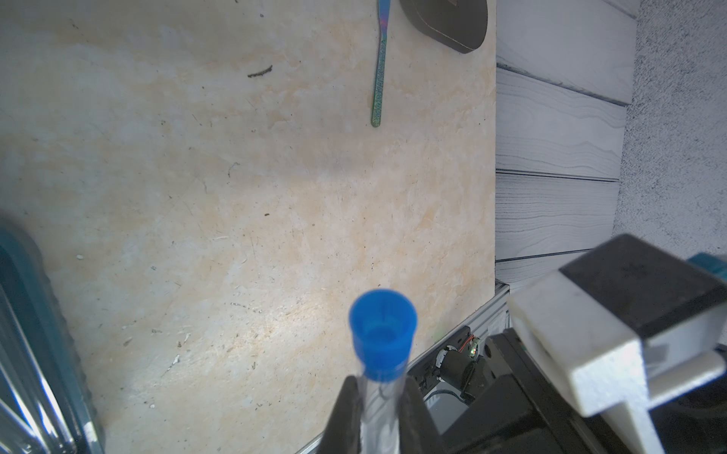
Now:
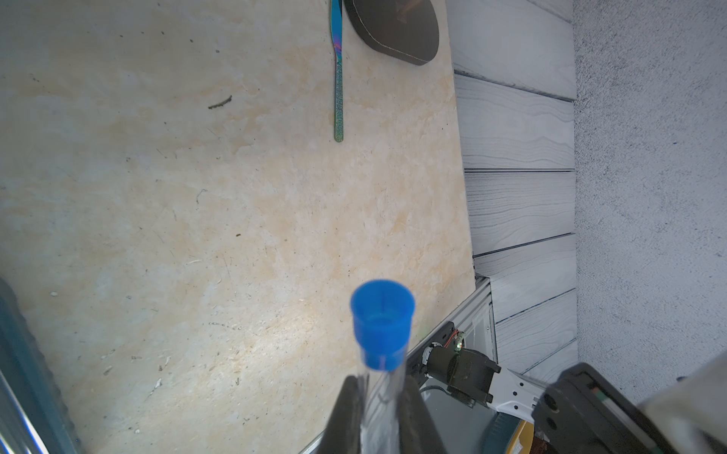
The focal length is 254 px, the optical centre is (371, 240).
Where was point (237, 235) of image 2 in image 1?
[266, 215]
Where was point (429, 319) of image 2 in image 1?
[447, 321]
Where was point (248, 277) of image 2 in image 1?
[273, 259]
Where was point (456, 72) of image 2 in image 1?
[498, 65]
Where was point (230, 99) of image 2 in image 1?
[270, 69]
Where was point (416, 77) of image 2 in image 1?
[458, 66]
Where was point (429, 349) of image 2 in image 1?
[444, 352]
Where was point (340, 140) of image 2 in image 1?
[376, 125]
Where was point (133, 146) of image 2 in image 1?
[168, 109]
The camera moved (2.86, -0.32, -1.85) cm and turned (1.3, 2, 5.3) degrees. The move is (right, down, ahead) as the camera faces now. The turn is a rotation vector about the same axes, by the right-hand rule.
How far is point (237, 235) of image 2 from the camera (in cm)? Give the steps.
Same point in image 1: (266, 215)
Lens distortion: small
Without the rotation = (266, 215) rotated by (-1.3, -2, -5.3) degrees = (254, 231)
Parallax in x = 254 − 237 = 17 px
Pixels from centre = 254 − 371 = -117 px
Depth = (focal length × move right − pixels from centre × move ahead) / parallax = (254 × 2.86 − (-117) × (-1.85)) / 17 = (726.44 − 216.45) / 17 = 509.99 / 17 = 30.0 cm
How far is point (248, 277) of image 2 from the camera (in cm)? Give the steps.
Same point in image 1: (273, 259)
Lens distortion: small
Without the rotation = (273, 259) rotated by (-1.3, -2, -5.3) degrees = (265, 275)
Parallax in x = 265 − 248 = 17 px
Pixels from centre = 265 − 371 = -106 px
Depth = (focal length × move right − pixels from centre × move ahead) / parallax = (254 × 2.86 − (-106) × (-1.85)) / 17 = (726.44 − 196.1) / 17 = 530.34 / 17 = 31.2 cm
